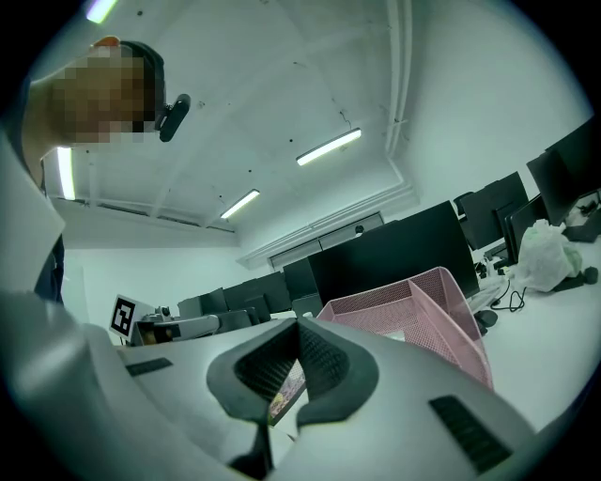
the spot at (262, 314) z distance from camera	1.03 metres
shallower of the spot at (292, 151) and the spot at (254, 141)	the spot at (254, 141)
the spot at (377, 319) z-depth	0.29 metres
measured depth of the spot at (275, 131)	2.04 metres
